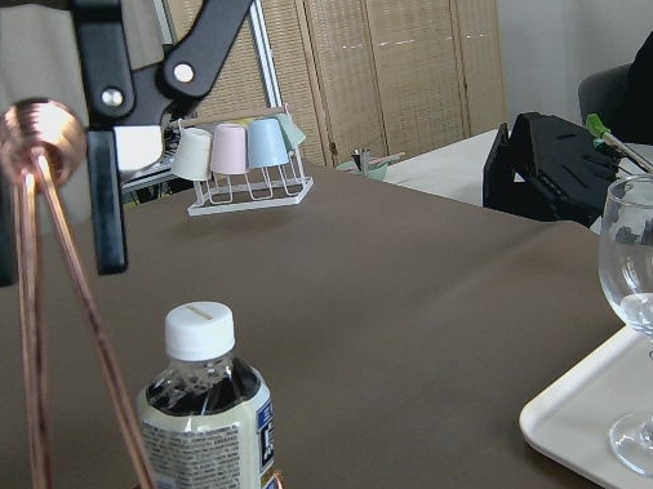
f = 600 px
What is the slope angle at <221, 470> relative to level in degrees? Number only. 89
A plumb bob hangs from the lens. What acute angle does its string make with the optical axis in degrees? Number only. 68
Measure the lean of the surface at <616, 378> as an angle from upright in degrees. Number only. 89
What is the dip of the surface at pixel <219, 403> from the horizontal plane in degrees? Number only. 42
